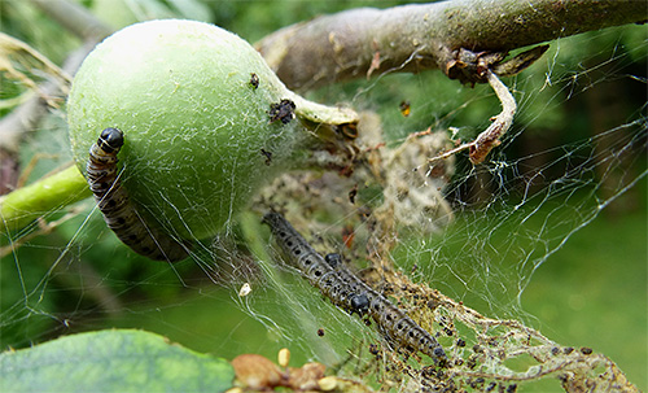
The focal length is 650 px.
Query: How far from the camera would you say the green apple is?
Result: 2.9 inches.
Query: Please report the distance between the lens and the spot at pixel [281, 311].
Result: 3.4 inches.
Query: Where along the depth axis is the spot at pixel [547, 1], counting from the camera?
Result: 2.9 inches.
